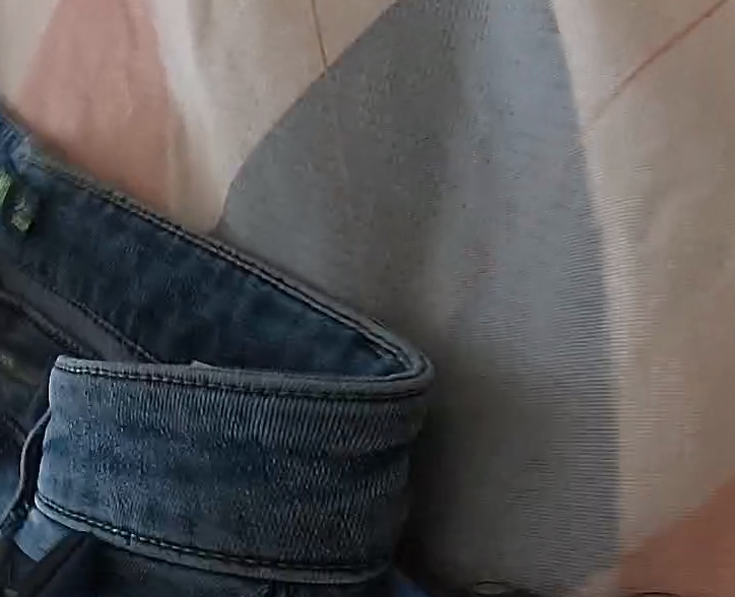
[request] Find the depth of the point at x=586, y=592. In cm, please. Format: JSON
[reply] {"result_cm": 11.1}
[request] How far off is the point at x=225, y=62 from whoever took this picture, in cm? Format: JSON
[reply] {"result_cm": 17.1}
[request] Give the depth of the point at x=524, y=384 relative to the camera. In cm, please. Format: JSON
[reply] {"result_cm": 12.2}
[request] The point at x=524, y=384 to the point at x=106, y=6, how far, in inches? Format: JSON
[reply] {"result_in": 6.5}
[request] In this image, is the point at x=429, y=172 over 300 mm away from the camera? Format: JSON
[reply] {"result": false}
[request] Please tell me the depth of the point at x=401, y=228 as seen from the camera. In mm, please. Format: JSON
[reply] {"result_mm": 140}
